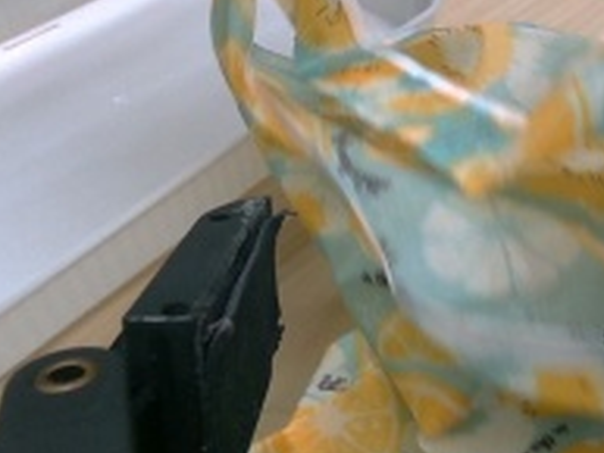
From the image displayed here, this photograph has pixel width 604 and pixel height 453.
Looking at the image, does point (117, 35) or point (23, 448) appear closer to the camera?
point (23, 448)

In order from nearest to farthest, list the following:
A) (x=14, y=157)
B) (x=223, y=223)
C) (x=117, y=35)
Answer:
(x=223, y=223), (x=14, y=157), (x=117, y=35)

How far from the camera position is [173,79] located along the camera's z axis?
38.7 cm

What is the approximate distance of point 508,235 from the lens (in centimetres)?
15.5

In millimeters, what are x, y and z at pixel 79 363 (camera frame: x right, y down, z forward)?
(-21, 13, 69)

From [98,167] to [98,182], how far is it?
1.0 cm

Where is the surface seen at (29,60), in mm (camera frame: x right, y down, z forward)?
(-150, -93, 399)

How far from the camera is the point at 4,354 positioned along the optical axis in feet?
0.87

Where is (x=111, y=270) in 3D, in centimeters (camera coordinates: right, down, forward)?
(-7.4, 1.7, 28.2)

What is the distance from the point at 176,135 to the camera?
35.7cm

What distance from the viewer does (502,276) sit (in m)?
0.15

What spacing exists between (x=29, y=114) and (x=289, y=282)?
0.16 metres

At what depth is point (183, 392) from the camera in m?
0.07

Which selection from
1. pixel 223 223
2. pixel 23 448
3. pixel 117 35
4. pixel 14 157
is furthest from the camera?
pixel 117 35

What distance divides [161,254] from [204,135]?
82mm

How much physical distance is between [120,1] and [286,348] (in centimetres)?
25.5

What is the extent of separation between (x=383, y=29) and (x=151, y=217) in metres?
0.21

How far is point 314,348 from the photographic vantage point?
31.6 cm

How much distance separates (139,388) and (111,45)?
371 millimetres

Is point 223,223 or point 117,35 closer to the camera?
point 223,223

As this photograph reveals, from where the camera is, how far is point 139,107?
14.63 inches

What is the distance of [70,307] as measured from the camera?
0.28 metres
